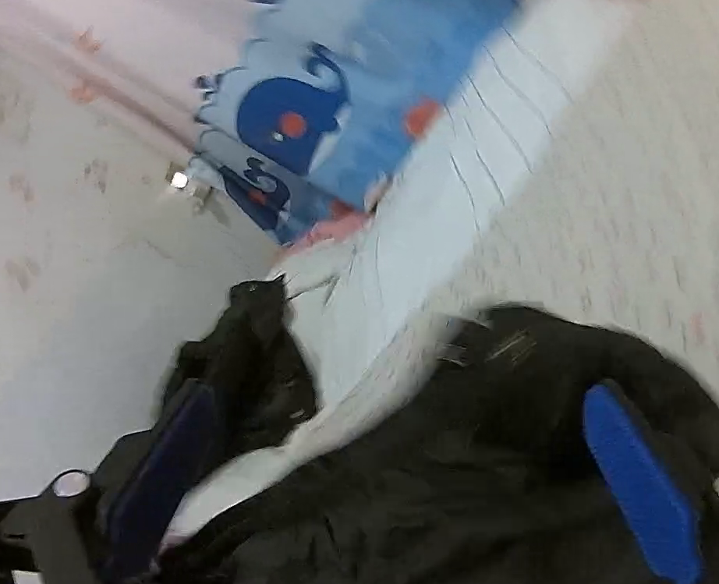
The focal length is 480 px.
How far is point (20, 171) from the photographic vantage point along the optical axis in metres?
1.325

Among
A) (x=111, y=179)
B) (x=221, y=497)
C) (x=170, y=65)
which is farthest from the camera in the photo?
(x=111, y=179)

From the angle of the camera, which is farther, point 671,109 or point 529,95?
point 529,95

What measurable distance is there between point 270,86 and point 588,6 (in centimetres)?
69.8

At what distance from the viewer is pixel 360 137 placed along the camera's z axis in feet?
3.365

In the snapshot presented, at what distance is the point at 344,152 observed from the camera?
1049mm

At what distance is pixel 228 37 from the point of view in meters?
0.934

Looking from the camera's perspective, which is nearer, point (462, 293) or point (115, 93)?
point (462, 293)

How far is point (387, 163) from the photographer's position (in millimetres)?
1045

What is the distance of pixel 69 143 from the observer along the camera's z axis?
1.328 meters

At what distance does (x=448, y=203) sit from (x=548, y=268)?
32.7 cm

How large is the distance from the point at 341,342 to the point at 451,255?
1.071 feet

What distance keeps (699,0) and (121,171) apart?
1.524 metres

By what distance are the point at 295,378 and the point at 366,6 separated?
773mm

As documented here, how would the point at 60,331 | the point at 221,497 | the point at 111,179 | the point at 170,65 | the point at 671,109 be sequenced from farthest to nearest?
the point at 111,179 > the point at 60,331 > the point at 170,65 > the point at 221,497 > the point at 671,109

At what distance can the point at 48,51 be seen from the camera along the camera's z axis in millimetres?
979

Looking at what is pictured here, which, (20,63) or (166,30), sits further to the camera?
(20,63)

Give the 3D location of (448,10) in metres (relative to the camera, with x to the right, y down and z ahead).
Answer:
(0.173, -0.570, 0.842)

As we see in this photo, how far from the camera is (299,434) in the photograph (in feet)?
2.911

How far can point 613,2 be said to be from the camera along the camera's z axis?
1.611ft

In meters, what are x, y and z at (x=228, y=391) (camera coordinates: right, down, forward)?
(-0.258, 0.198, 0.908)

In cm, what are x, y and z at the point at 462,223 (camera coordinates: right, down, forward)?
(15.2, -10.1, 69.3)

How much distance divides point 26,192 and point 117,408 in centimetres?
80.2
